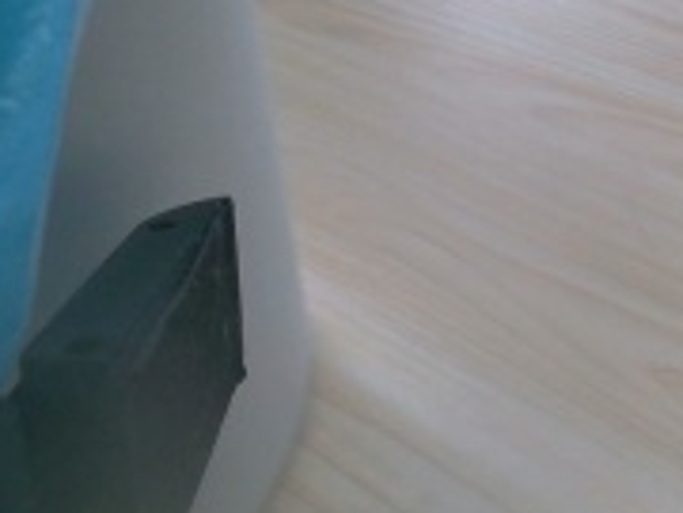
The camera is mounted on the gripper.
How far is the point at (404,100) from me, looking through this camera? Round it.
27 cm.
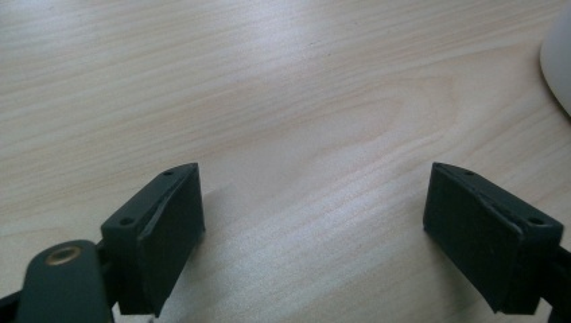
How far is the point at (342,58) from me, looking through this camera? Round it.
15 cm.
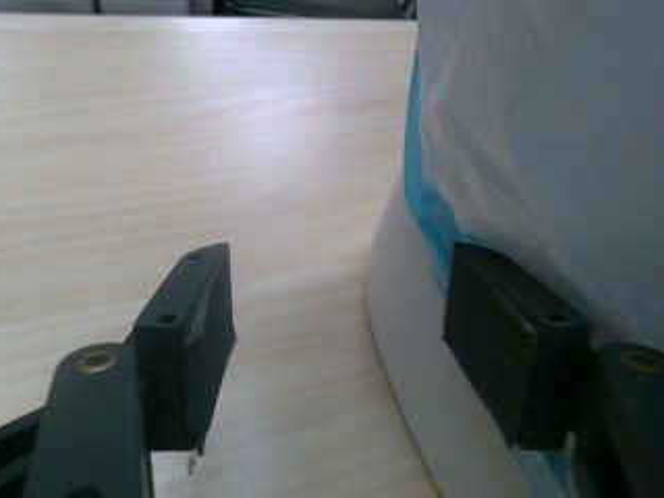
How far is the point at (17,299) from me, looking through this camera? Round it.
16 cm.
